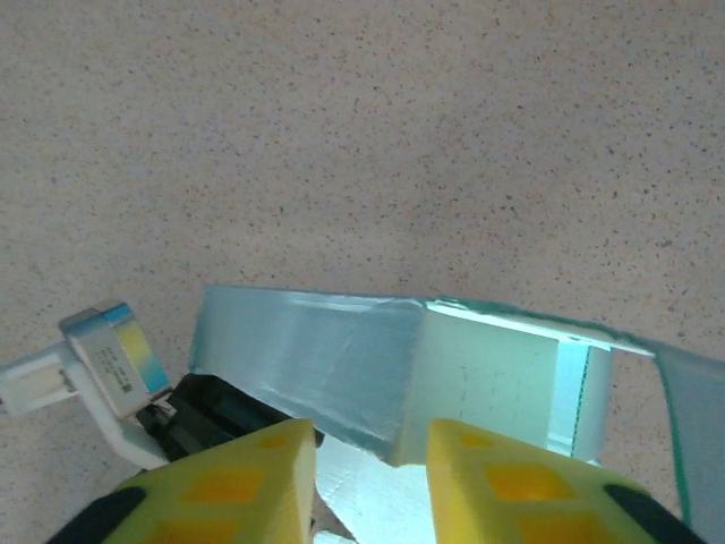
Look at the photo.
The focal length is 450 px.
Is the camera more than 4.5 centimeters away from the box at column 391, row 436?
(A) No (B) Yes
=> B
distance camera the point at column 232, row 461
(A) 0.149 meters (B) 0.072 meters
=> B
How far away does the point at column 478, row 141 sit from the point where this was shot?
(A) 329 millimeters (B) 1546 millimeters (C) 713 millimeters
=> A
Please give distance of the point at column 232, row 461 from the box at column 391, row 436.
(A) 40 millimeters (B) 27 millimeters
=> A
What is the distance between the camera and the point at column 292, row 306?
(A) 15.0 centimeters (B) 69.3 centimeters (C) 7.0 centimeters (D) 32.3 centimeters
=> A
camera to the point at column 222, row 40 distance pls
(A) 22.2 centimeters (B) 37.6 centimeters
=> B
